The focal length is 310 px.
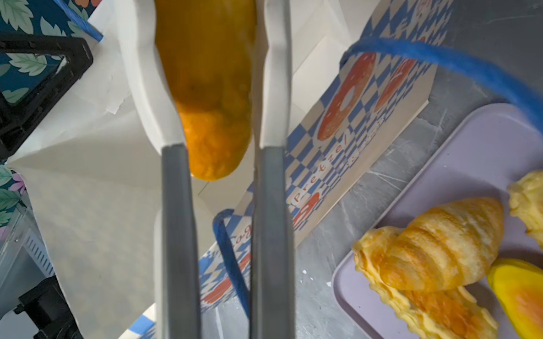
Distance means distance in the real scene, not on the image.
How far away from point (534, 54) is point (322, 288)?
32.4cm

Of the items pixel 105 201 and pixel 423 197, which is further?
pixel 423 197

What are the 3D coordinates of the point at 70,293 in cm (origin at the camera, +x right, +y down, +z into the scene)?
(-11.6, 6.7, 15.9)

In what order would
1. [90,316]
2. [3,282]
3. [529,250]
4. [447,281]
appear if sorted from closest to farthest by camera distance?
[90,316] → [447,281] → [529,250] → [3,282]

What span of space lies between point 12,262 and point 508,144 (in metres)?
0.809

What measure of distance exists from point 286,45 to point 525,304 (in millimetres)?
348

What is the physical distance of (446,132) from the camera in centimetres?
38.0

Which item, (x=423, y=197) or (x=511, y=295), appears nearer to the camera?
(x=511, y=295)

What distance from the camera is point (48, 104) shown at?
0.184 meters

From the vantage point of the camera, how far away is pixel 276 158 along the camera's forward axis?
0.078 meters

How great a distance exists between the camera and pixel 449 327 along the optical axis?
31.0 centimetres

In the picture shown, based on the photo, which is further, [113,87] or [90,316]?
[113,87]

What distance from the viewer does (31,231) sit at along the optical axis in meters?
0.537

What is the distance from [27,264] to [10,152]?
0.514m

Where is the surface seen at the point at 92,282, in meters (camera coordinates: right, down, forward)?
(-0.106, 0.063, 0.166)

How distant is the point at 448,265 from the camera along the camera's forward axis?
29.2cm

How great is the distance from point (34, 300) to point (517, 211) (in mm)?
519

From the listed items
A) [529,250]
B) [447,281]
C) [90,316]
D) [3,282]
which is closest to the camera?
[90,316]

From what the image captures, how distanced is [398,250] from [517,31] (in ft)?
0.855

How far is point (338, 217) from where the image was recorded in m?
0.395

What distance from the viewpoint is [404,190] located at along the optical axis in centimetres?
37.1

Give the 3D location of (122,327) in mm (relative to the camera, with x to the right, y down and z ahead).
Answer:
(-81, 81, 152)

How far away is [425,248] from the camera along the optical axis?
0.977ft
